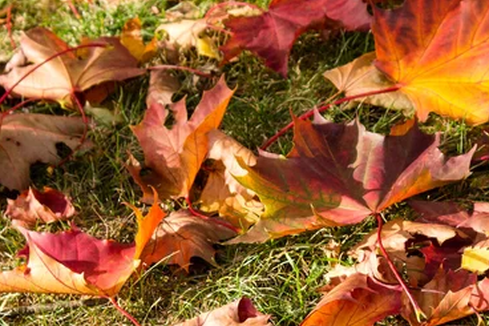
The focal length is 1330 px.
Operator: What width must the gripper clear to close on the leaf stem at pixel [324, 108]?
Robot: 3 millimeters or so.
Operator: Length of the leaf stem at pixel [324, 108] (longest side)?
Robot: Looks like 89 millimeters.
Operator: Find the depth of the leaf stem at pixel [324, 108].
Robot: It's roughly 830 millimeters from the lens.
